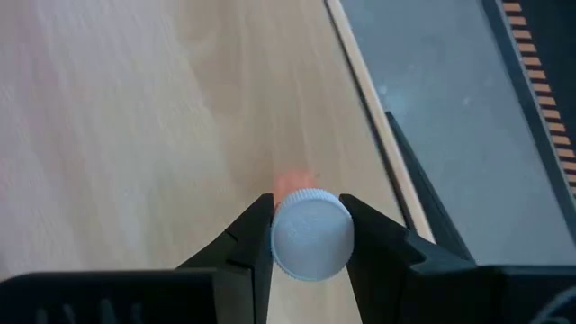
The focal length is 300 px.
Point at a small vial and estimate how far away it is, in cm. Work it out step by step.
Pixel: (310, 231)
Edges: (312, 188), (312, 280)
Apparent size = 280 - 188 = 92 px
Actual size ≈ 2.7 cm
Depth = focal length × actual size / apparent size = 300 × 2.7 / 92 = 8.8 cm
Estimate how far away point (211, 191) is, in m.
0.155
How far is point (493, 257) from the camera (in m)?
1.213
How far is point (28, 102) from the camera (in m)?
0.144
